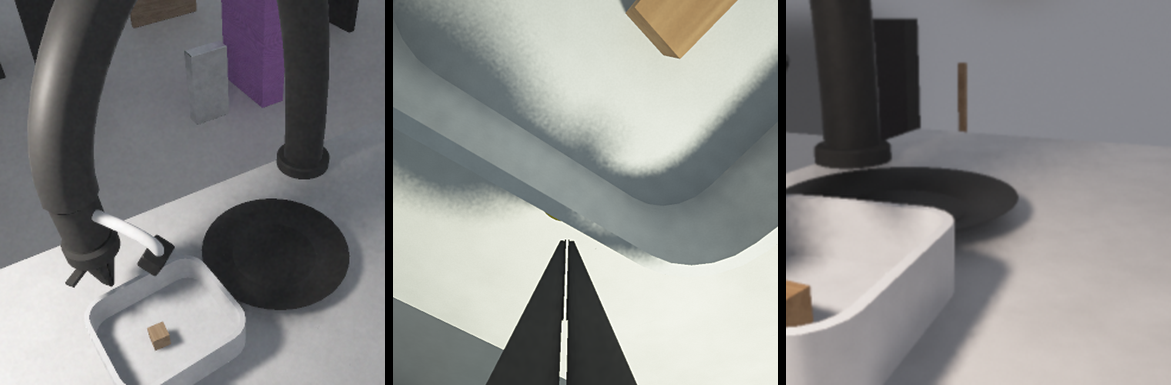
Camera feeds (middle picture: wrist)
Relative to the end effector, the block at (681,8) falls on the right.
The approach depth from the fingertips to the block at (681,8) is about 0.01 m.
